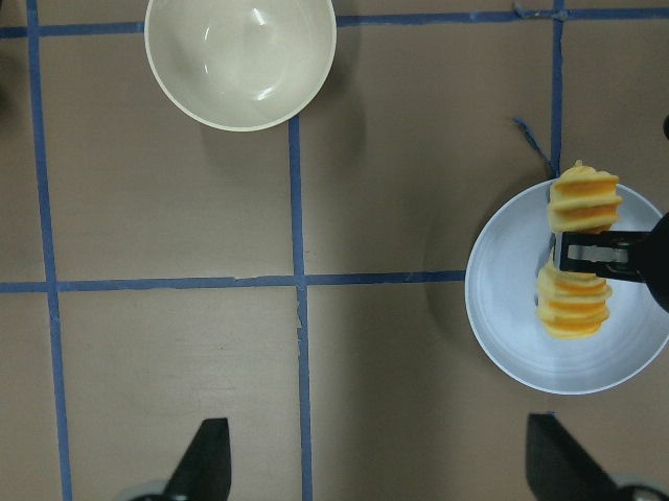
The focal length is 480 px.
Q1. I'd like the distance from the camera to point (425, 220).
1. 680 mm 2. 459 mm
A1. 2. 459 mm

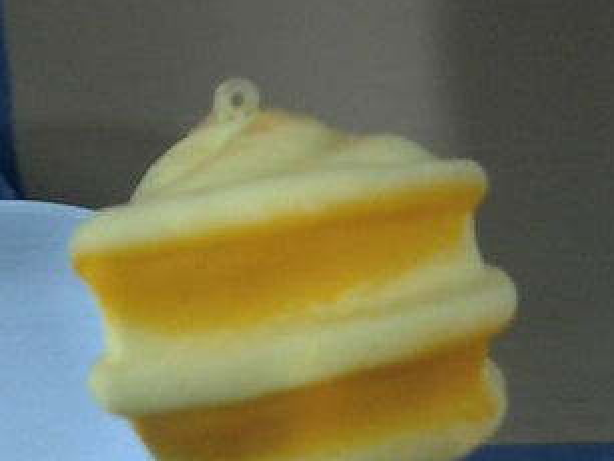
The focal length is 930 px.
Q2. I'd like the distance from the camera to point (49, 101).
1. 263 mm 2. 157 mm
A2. 1. 263 mm

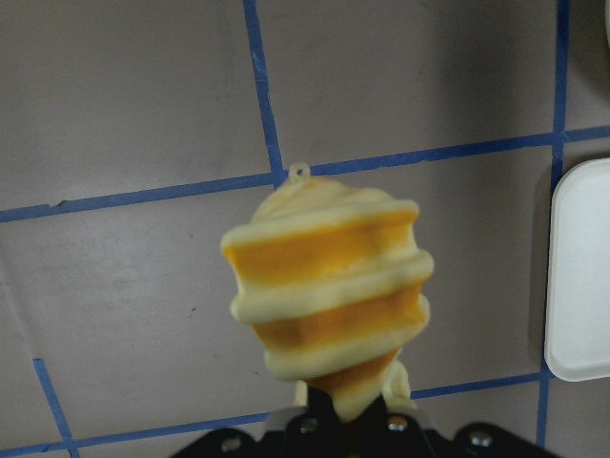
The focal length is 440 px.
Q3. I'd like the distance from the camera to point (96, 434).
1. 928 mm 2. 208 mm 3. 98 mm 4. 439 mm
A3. 4. 439 mm

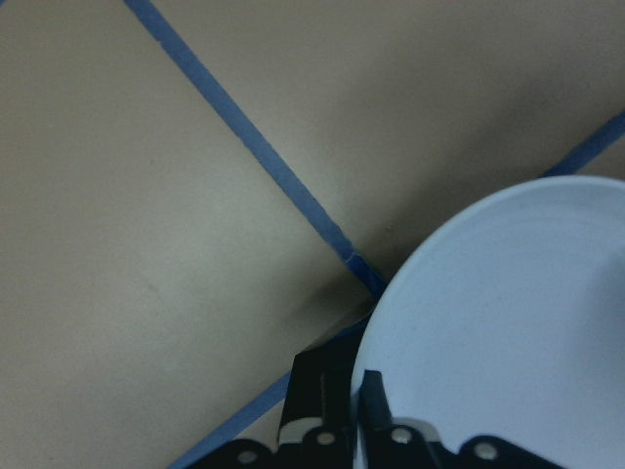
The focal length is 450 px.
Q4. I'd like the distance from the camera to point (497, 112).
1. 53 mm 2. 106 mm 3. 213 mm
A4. 3. 213 mm

